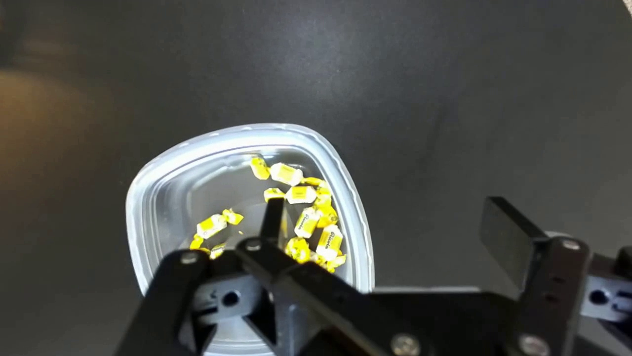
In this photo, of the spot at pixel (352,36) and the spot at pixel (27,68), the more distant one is the spot at pixel (27,68).
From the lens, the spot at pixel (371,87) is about two hundred ninety-four millimetres away.
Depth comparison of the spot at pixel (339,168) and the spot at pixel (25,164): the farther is the spot at pixel (25,164).
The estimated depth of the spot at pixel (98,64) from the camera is three hundred twenty-seven millimetres.
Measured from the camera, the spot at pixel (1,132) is three hundred fifty millimetres away.
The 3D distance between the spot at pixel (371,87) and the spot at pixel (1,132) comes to three hundred fifty-four millimetres.
